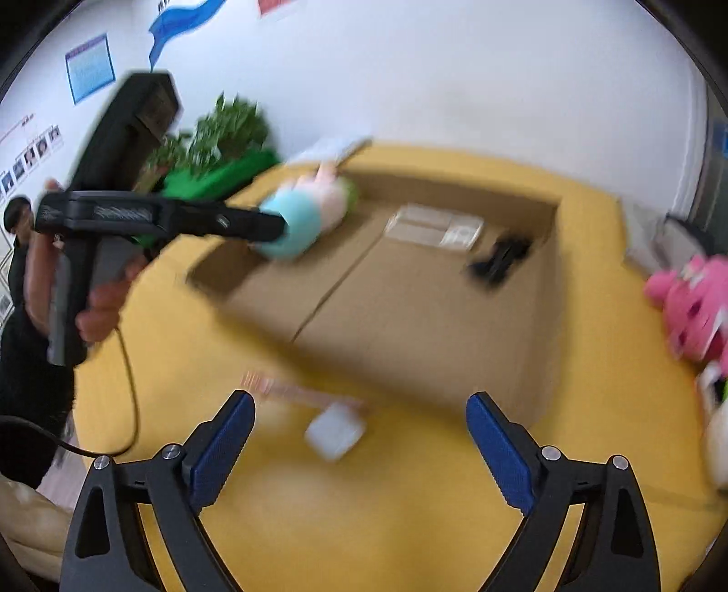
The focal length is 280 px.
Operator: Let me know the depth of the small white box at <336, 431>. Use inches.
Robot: 8.9 in
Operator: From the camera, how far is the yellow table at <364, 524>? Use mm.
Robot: 169 mm
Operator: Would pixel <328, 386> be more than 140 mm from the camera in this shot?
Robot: yes
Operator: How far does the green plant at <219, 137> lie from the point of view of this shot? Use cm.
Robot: 90.4 cm
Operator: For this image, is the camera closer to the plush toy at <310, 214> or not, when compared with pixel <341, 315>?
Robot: no
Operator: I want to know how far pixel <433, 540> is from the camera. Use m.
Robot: 0.152 m
